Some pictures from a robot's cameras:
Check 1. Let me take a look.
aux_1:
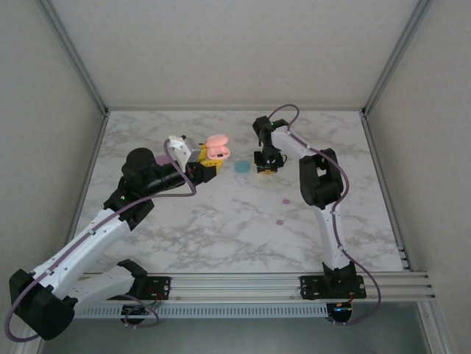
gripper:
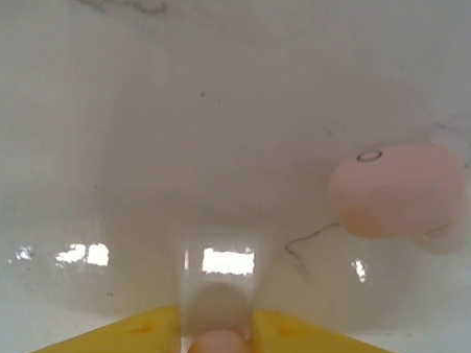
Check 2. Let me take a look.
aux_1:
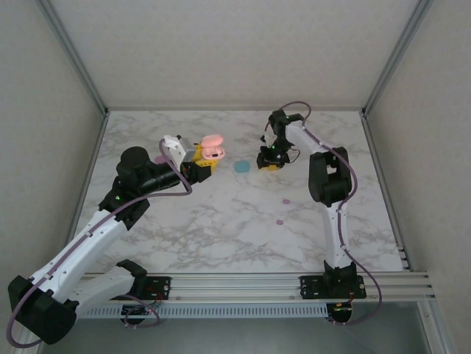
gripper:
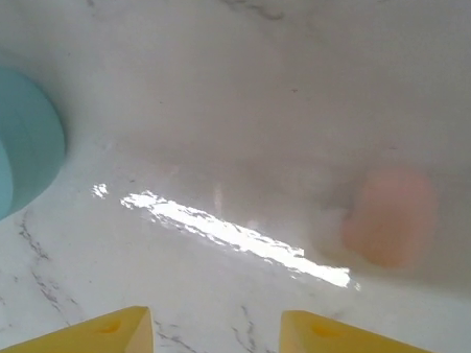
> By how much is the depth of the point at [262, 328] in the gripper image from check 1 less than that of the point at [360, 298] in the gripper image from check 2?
0.025 metres
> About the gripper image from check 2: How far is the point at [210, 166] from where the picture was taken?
About 0.103 metres
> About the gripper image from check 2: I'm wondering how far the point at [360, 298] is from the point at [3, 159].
About 0.092 metres
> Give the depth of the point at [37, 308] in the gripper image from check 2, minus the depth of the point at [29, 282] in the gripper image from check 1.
0.062 metres
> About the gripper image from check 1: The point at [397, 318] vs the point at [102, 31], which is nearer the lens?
The point at [102, 31]
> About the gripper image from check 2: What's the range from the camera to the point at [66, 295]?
About 0.143 metres
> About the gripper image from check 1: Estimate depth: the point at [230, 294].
About 0.090 metres
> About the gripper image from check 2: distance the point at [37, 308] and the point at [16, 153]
About 0.085 metres
